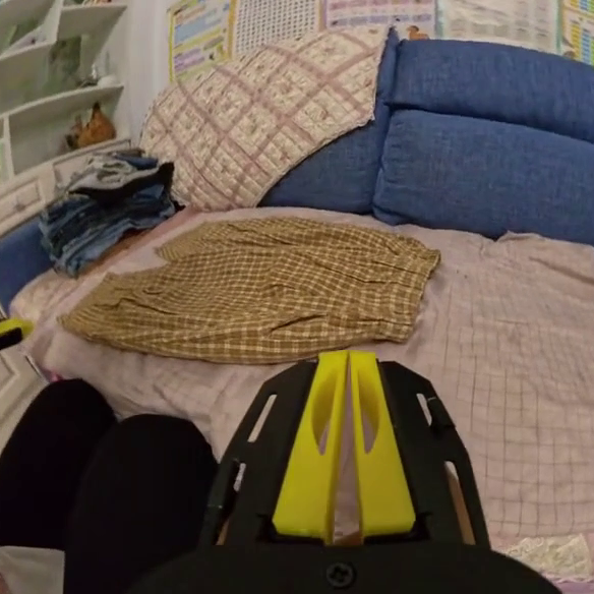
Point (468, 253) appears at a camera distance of 0.517 m.
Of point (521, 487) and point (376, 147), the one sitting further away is point (376, 147).
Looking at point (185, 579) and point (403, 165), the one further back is point (403, 165).
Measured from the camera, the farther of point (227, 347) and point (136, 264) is point (136, 264).
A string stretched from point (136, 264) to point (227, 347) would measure 0.483 m.
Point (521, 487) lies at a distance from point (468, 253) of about 0.476 m.
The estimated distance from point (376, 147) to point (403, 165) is 0.109 m.
